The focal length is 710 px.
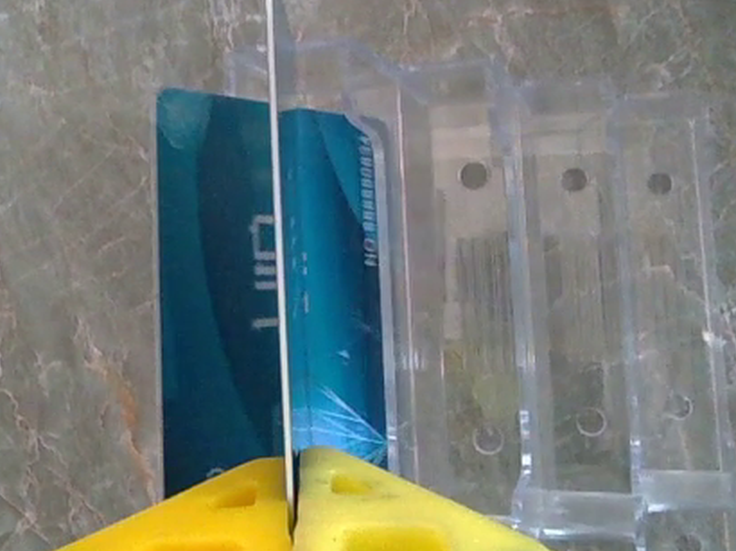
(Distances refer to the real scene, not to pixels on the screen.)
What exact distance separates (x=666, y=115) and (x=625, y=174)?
21mm

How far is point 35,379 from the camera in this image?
9.29 inches

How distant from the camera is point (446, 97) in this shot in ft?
0.712

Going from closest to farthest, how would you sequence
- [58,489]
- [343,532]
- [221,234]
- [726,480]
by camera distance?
[343,532], [221,234], [726,480], [58,489]

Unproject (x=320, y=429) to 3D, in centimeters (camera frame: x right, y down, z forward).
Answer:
(-0.9, 2.7, 12.7)

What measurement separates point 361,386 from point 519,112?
11.4 cm

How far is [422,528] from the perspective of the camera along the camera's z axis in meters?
0.073

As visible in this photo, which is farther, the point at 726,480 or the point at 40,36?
the point at 40,36

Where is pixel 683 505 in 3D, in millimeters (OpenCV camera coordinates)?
(86, 63, 207)

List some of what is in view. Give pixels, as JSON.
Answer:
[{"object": "clear compartment tray", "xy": [577, 334]}]

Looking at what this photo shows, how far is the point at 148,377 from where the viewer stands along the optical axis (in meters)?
0.230

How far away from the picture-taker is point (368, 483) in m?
0.083

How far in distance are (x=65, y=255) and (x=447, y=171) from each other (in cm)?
13.2

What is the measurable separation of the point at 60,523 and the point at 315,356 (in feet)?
0.519

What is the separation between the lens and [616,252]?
210mm

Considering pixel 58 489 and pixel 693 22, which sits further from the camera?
pixel 58 489

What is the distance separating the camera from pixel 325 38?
222mm

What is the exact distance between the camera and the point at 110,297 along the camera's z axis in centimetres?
23.2
